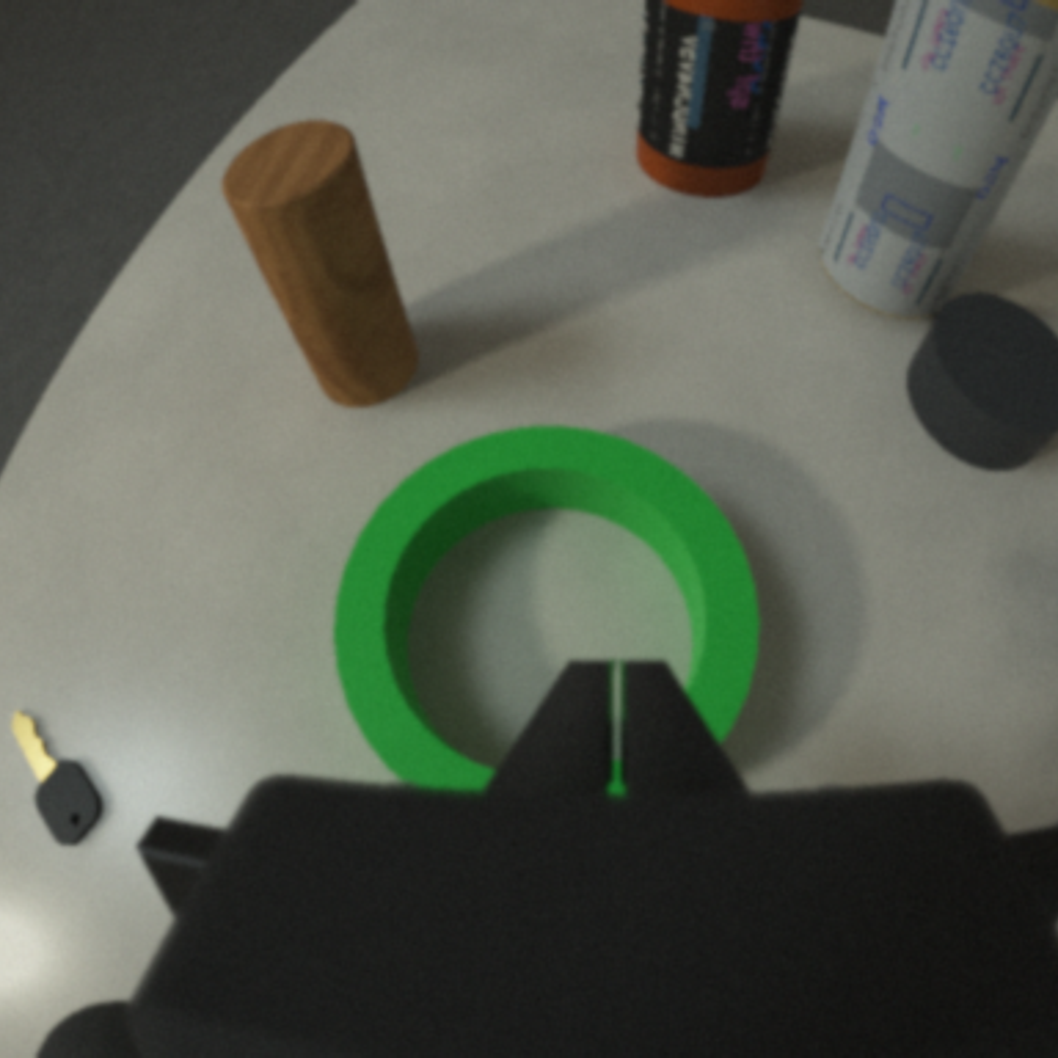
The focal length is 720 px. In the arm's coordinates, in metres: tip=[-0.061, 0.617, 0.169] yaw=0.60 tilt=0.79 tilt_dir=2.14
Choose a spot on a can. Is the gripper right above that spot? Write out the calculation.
Can: pixel (943, 141)
Going straight down, the gripper lands at: (607, 745)
Gap right in the picture ≈ 0.089 m
Gap up in the picture ≈ 0.144 m
Picture right, in the arm's axes = (cos(yaw), sin(yaw)) = (cos(0.60), sin(0.60)) = (0.825, 0.565)
Picture up, in the arm's axes = (-sin(yaw), cos(yaw)) = (-0.565, 0.825)
Move = gap right · picture right + gap up · picture up = 0.089 · (0.825, 0.565) + 0.144 · (-0.565, 0.825) = (-0.008, 0.169) m
Goal = tip + move = (-0.061, 0.617) + (-0.008, 0.169) = (-0.069, 0.786) m
Length of the move = √((-0.008)² + 0.169²) = 0.169 m
Lined up (within 0.02 m)? 0.169 ≥ 0.02, so no
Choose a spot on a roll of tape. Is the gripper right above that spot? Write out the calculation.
Roll of tape: pixel (500, 491)
Going straight down, the gripper lands at: (607, 745)
Gap right in the picture ≈ -0.029 m
Gap up in the picture ≈ 0.064 m
Picture right, in the arm's axes = (cos(yaw), sin(yaw)) = (cos(0.60), sin(0.60)) = (0.825, 0.565)
Picture up, in the arm's axes = (-sin(yaw), cos(yaw)) = (-0.565, 0.825)
Move = gap right · picture right + gap up · picture up = -0.029 · (0.825, 0.565) + 0.064 · (-0.565, 0.825) = (-0.060, 0.036) m
Goal = tip + move = (-0.061, 0.617) + (-0.060, 0.036) = (-0.121, 0.653) m
Length of the move = √((-0.060)² + 0.036²) = 0.070 m
Lined up (within 0.02 m)? 0.070 ≥ 0.02, so no
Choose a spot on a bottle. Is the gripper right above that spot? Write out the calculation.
Bottle: pixel (712, 92)
Going straight down, the gripper lands at: (607, 745)
Gap right in the picture ≈ 0.033 m
Gap up in the picture ≈ 0.202 m
Picture right, in the arm's axes = (cos(yaw), sin(yaw)) = (cos(0.60), sin(0.60)) = (0.825, 0.565)
Picture up, in the arm's axes = (-sin(yaw), cos(yaw)) = (-0.565, 0.825)
Move = gap right · picture right + gap up · picture up = 0.033 · (0.825, 0.565) + 0.202 · (-0.565, 0.825) = (-0.087, 0.185) m
Goal = tip + move = (-0.061, 0.617) + (-0.087, 0.185) = (-0.148, 0.802) m
Length of the move = √((-0.087)² + 0.185²) = 0.204 m
Lined up (within 0.02 m)? 0.204 ≥ 0.02, so no
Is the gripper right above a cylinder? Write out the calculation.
Cylinder: pixel (323, 257)
Going straight down, the gripper lands at: (607, 745)
Gap right in the picture ≈ -0.071 m
Gap up in the picture ≈ 0.101 m
Picture right, in the arm's axes = (cos(yaw), sin(yaw)) = (cos(0.60), sin(0.60)) = (0.825, 0.565)
Picture up, in the arm's axes = (-sin(yaw), cos(yaw)) = (-0.565, 0.825)
Move = gap right · picture right + gap up · picture up = -0.071 · (0.825, 0.565) + 0.101 · (-0.565, 0.825) = (-0.116, 0.043) m
Goal = tip + move = (-0.061, 0.617) + (-0.116, 0.043) = (-0.177, 0.660) m
Length of the move = √((-0.116)² + 0.043²) = 0.124 m
Lined up (within 0.02 m)? 0.124 ≥ 0.02, so no
